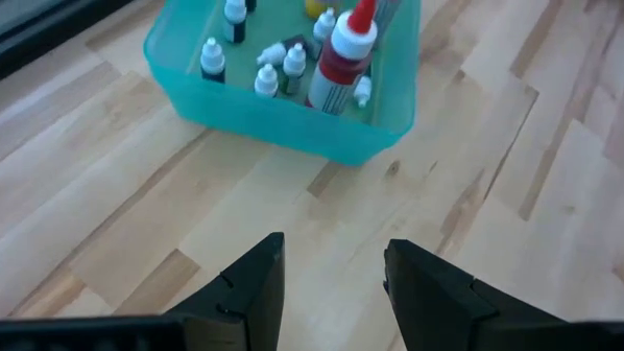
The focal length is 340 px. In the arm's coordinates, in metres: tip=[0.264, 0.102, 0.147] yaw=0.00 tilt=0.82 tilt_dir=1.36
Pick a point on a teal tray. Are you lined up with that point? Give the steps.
Teal tray: pixel (349, 138)
Where the gripper would land if it went straight down: (279, 305)
Error right in the picture ≈ 0.038 m
Error up in the picture ≈ 0.108 m
Picture right, in the arm's axes = (cos(yaw), sin(yaw)) = (cos(0.00), sin(0.00)) = (1.000, 0.000)
Picture up, in the arm's axes = (-sin(yaw), cos(yaw)) = (0.000, 1.000)
Move = error right × picture right + error up × picture up = 0.038 × (1.000, 0.000) + 0.108 × (0.000, 1.000) = (0.038, 0.108) m
Target = tip + move = (0.264, 0.102) + (0.038, 0.108) = (0.302, 0.210) m
Length of the move = √(0.038² + 0.108²) = 0.114 m
Lined up (within 0.02 m)? 0.114 ≥ 0.02, so no
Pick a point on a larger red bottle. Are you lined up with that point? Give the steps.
Larger red bottle: pixel (345, 56)
Where the gripper would land if it went straight down: (279, 305)
Error right in the picture ≈ 0.025 m
Error up in the picture ≈ 0.144 m
Picture right, in the arm's axes = (cos(yaw), sin(yaw)) = (cos(0.00), sin(0.00)) = (1.000, 0.000)
Picture up, in the arm's axes = (-sin(yaw), cos(yaw)) = (0.000, 1.000)
Move = error right × picture right + error up × picture up = 0.025 × (1.000, 0.000) + 0.144 × (0.000, 1.000) = (0.025, 0.144) m
Target = tip + move = (0.264, 0.102) + (0.025, 0.144) = (0.289, 0.246) m
Length of the move = √(0.025² + 0.144²) = 0.146 m
Lined up (within 0.02 m)? 0.146 ≥ 0.02, so no
